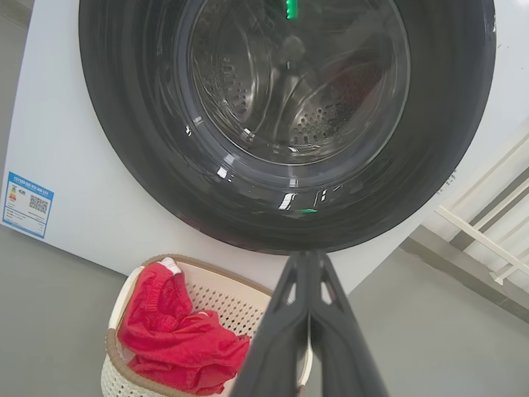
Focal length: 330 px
> Is the blue label too wide for a 7 in grip?
No.
> The spot occupied by the red garment located at (x=189, y=350) is where the blue label located at (x=24, y=215) needs to end up; what move in the camera's left/right, up/down and forward/back directions gets it there? I need it in inches.
Right 12.2 in, then down 7.5 in, then back 3.3 in.
> Compared with the blue label, is the big white front-loading washing machine located at (x=258, y=109) further right or left in the photo?
Right.
> Answer down or up: on screen, which way is the red garment located at (x=189, y=350) from the big white front-loading washing machine located at (x=258, y=109)?
Down.
